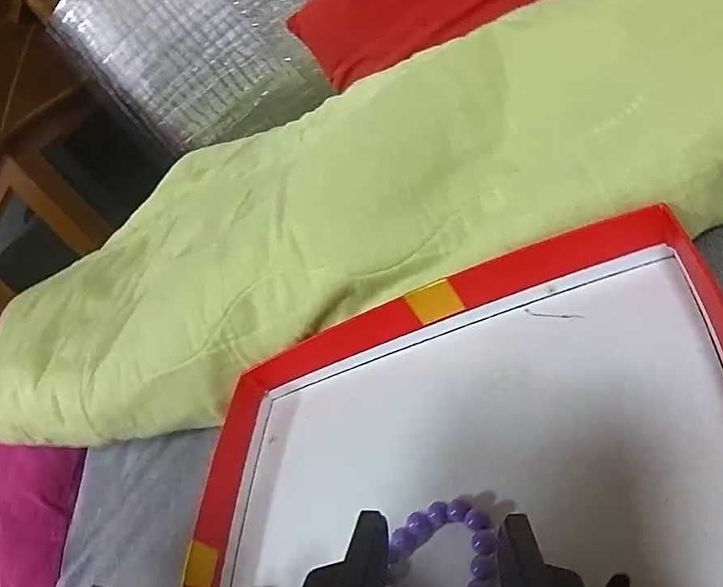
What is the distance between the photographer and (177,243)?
414 millimetres

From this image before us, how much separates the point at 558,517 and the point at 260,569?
15.8cm

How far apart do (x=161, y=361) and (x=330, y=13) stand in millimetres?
596

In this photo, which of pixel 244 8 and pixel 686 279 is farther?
pixel 244 8

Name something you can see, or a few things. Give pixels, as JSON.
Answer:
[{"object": "purple bracelet", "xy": [441, 574]}]

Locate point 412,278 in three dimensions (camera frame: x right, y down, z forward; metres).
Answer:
(0.027, -0.008, 0.265)

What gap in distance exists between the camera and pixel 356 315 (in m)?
0.273

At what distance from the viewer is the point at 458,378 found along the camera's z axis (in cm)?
23.0

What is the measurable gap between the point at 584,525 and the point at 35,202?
3.132 feet

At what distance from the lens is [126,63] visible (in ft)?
2.609

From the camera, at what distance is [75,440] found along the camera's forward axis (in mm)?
376

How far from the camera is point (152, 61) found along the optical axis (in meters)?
0.797

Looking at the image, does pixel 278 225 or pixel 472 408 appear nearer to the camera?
pixel 472 408

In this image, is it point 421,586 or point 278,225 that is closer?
point 421,586

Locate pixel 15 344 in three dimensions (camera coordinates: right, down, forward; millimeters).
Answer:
(-357, 30, 422)

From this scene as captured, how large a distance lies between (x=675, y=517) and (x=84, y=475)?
0.547 meters

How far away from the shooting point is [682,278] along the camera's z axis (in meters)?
0.187

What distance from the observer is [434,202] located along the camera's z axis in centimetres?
26.8
